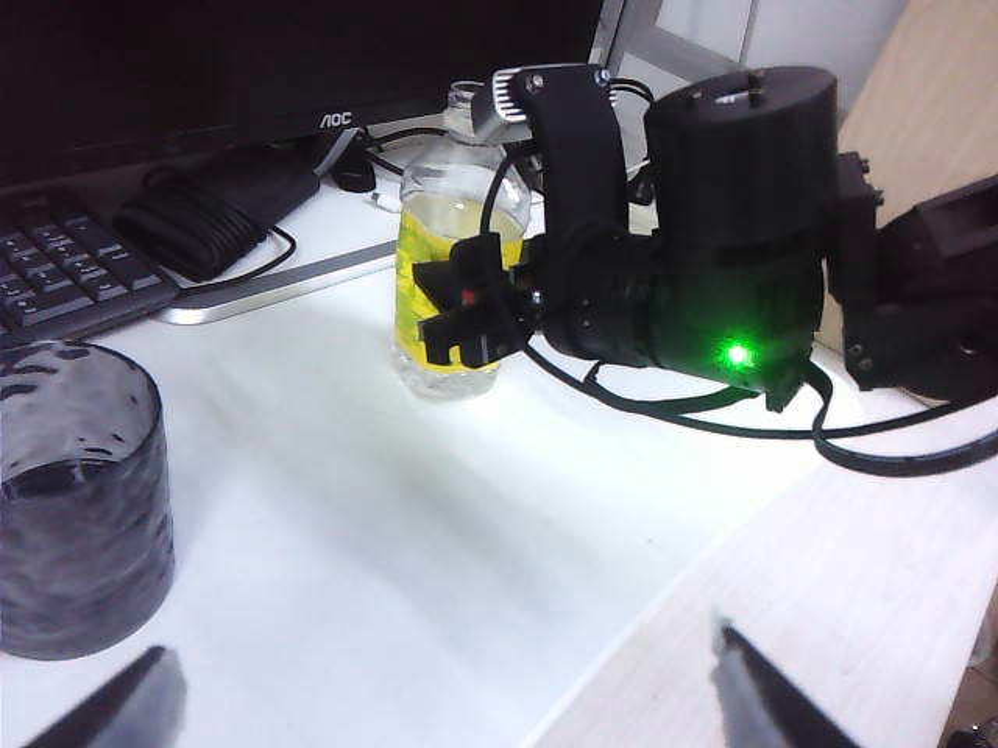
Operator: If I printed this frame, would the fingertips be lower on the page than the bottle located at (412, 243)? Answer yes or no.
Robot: Yes
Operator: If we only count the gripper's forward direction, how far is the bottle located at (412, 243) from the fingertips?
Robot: About 27.0 centimetres
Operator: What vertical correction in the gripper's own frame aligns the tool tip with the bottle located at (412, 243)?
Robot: 3.2 centimetres down
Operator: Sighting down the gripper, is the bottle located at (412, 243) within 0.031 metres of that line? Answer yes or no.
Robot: No
